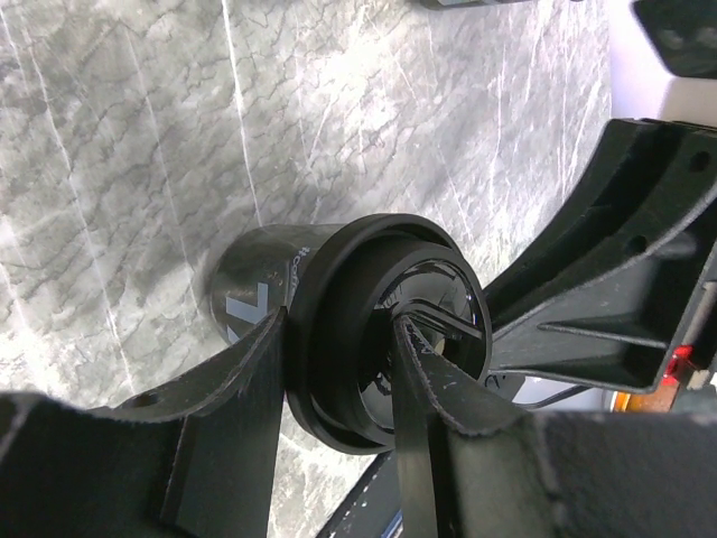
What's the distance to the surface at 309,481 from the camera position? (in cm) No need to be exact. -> ~28 cm
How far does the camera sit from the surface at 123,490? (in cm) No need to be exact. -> ~5 cm
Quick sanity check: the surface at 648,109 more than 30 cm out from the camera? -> Yes
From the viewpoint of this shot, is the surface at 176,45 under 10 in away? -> Yes
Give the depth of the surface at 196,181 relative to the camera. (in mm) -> ~194 mm
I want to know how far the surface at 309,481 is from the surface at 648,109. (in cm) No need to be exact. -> ~57 cm
